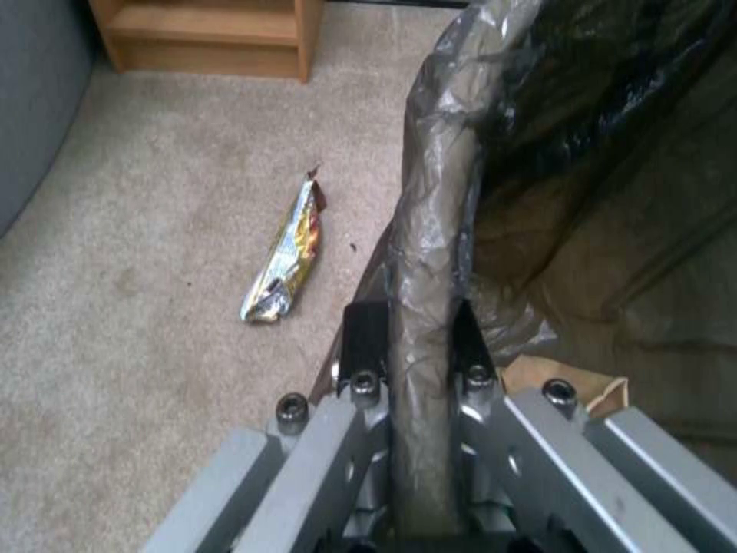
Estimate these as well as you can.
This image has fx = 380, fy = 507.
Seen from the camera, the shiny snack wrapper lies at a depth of 46.6 cm.
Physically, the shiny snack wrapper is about 18.4 cm in length.
